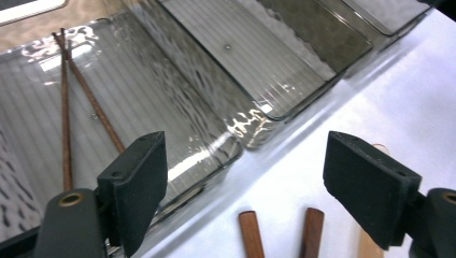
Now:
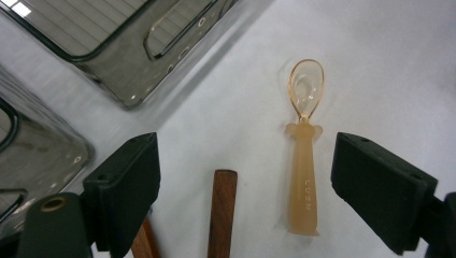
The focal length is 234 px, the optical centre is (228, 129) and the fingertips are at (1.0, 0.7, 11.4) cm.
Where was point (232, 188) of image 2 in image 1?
[320, 224]
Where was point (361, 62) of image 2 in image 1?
[413, 154]
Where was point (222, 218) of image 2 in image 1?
[312, 244]
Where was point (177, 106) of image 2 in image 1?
[283, 156]
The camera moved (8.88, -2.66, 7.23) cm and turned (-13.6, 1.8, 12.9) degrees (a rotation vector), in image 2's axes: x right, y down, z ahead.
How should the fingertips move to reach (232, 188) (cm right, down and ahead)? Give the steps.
In image 1: (320, 224)
Lens distortion: small
Without the rotation = (320, 224) rotated by (13.6, -1.8, -12.9) degrees = (319, 144)
Parallax in x = 319 - 232 = 87 px
Pixels from centre = 319 - 228 = 91 px
Depth = (focal length * move right - pixels from centre * move ahead) / parallax = (234 * 8.88 - 91 * 7.23) / 87 = (2077.92 - 657.93) / 87 = 1419.99 / 87 = 16.3 cm
Right of the camera = (x - centre x) * depth / focal length = (232 - 228) * 16.3 / 234 = 0.3 cm
Down from the camera = (y - centre y) * depth / focal length = (188 - 129) * 16.3 / 234 = 4.1 cm
Offset = (right, down, depth) - fingertips = (0.3, 4.1, 16.3) - (1.0, 0.7, 11.4) = (-0.7, 3.4, 4.9) cm
Between the fingers? no
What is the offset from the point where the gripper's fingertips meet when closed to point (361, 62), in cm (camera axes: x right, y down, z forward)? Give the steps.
In image 1: (413, 154)
Lens distortion: small
Without the rotation = (413, 154) rotated by (13.6, -1.8, -12.9) degrees = (400, 57)
Parallax in x = 400 - 361 = 39 px
Pixels from centre = 400 - 228 = 172 px
Depth = (focal length * move right - pixels from centre * move ahead) / parallax = (234 * 8.88 - 172 * 7.23) / 39 = (2077.92 - 1243.56) / 39 = 834.36 / 39 = 21.4 cm
Right of the camera ≈ 12.3 cm
Down from the camera ≈ -6.2 cm
Offset = (right, down, depth) - fingertips = (12.3, -6.2, 21.4) - (1.0, 0.7, 11.4) = (11.3, -6.9, 10.0) cm
Between the fingers? no
